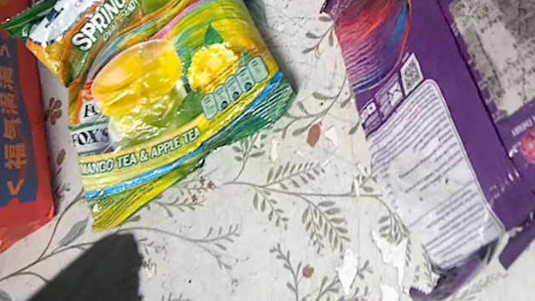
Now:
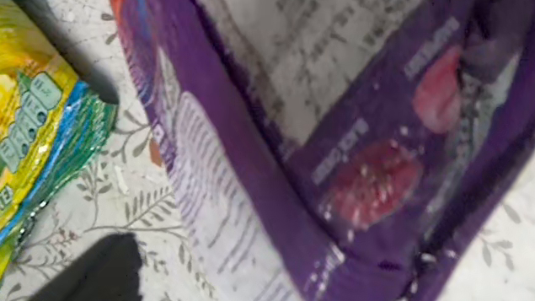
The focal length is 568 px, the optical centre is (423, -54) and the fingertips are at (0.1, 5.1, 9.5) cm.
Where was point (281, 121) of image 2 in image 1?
[499, 101]
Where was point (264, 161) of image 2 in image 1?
[483, 120]
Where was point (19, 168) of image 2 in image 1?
[214, 117]
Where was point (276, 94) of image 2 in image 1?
[500, 87]
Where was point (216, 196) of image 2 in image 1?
[426, 142]
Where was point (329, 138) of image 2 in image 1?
[527, 114]
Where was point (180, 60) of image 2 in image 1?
[432, 61]
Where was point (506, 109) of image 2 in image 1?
out of view
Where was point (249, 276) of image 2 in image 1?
[438, 190]
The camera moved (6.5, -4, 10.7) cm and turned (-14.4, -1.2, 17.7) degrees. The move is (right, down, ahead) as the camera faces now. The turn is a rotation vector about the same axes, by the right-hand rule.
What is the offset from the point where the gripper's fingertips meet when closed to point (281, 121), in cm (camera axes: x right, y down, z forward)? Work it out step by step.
Same point in image 1: (499, 101)
Lens distortion: small
Corrected for the turn = (499, 101) rotated by (14.4, 1.2, -17.7) degrees = (529, -74)
Disparity in x = 529 − 281 = 248 px
Pixels from centre = 529 − 423 = 106 px
Depth = (focal length × move right − pixels from centre × move ahead) / disparity = (568 × 6.5 − 106 × 10.7) / 248 = (3692 − 1134.2) / 248 = 2557.8 / 248 = 10.3 cm
Right of the camera ≈ -2.6 cm
Down from the camera ≈ 3.0 cm
Offset = (right, down, depth) − fingertips = (-2.6, 3.0, 10.3) − (0.1, 5.1, 9.5) = (-2.7, -2.1, 0.8) cm
Between the fingers? no
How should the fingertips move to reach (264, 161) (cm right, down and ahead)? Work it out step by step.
Same point in image 1: (483, 120)
Lens distortion: small
Corrected for the turn = (483, 120) rotated by (14.4, 1.2, -17.7) degrees = (519, -52)
Disparity in x = 519 − 264 = 255 px
Pixels from centre = 519 − 423 = 96 px
Depth = (focal length × move right − pixels from centre × move ahead) / disparity = (568 × 6.5 − 96 × 10.7) / 255 = (3692 − 1027.2) / 255 = 2664.8 / 255 = 10.5 cm
Right of the camera ≈ -2.9 cm
Down from the camera ≈ 3.7 cm
Offset = (right, down, depth) − fingertips = (-2.9, 3.7, 10.5) − (0.1, 5.1, 9.5) = (-3.0, -1.4, 1.0) cm
Between the fingers? maybe
